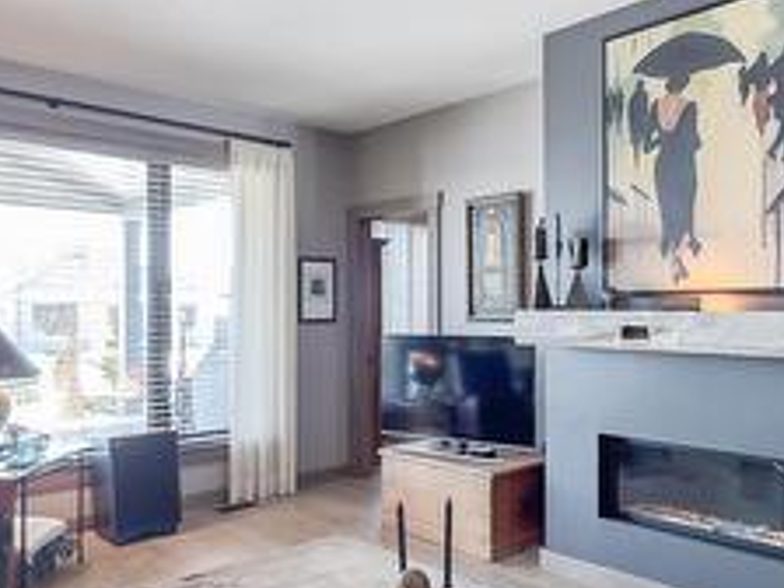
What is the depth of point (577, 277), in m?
3.422
